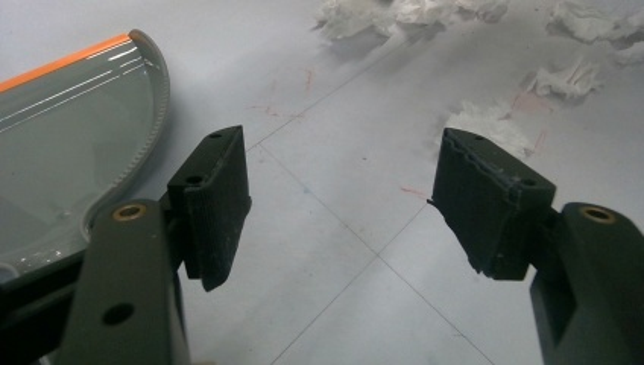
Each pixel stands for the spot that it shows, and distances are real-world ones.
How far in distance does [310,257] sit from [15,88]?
0.213 meters

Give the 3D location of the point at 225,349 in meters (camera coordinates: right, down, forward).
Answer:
(-0.041, 0.070, 0.139)

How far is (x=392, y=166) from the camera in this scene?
0.189m

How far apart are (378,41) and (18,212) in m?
0.243

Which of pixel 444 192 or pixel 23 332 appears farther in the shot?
pixel 444 192

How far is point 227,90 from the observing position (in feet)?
0.707

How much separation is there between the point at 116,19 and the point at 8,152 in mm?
128

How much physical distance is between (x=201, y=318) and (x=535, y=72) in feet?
0.860

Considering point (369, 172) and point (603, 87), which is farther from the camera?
point (603, 87)

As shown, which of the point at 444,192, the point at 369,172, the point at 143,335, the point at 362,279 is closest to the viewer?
the point at 143,335

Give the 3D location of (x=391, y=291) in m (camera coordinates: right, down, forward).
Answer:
(0.032, 0.051, 0.154)

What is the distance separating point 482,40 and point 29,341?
29.2cm

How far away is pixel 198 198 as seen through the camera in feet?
0.253

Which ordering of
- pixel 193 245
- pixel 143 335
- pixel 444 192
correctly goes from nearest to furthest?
pixel 143 335 → pixel 193 245 → pixel 444 192

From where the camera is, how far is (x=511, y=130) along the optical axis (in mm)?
204

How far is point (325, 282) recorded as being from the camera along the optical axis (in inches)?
6.09

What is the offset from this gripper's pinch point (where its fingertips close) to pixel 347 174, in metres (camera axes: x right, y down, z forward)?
(0.009, 0.000, 0.078)

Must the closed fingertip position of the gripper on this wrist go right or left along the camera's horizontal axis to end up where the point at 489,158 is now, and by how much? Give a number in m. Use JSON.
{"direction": "right", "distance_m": 0.040}

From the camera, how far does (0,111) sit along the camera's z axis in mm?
196

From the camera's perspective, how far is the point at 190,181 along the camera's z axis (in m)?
0.081

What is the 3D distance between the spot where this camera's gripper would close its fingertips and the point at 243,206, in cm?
3.3

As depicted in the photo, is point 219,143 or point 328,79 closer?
point 219,143

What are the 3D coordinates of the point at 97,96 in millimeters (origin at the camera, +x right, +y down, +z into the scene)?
(-143, -55, 208)

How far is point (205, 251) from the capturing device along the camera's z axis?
83 millimetres

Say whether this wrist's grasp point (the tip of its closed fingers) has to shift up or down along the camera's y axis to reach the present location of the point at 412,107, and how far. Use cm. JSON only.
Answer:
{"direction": "up", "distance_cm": 4.4}

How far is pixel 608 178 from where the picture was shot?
189 mm
